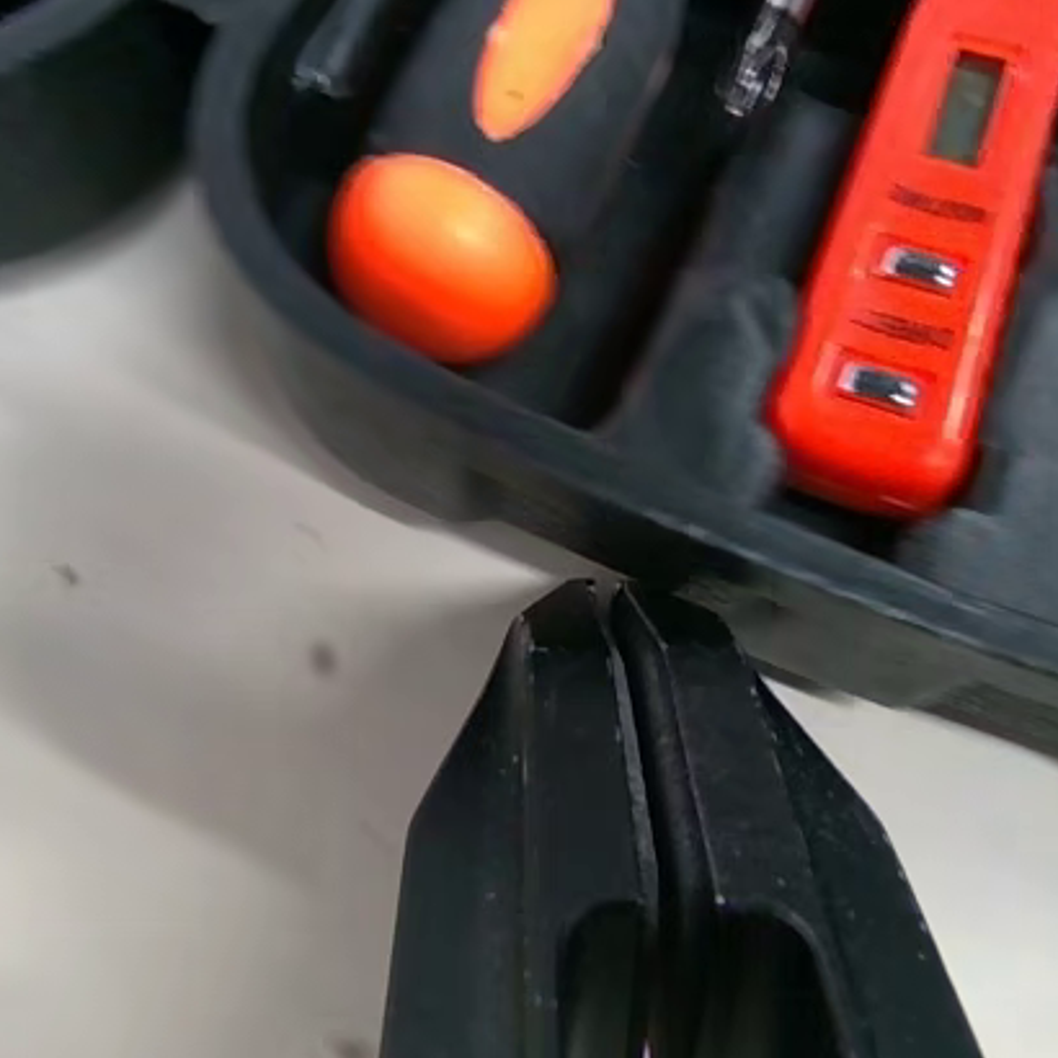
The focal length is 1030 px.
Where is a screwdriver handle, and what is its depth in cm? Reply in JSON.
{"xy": [470, 176], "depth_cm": 9.0}
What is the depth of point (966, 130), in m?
0.099
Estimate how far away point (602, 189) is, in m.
0.101
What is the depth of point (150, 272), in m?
0.111
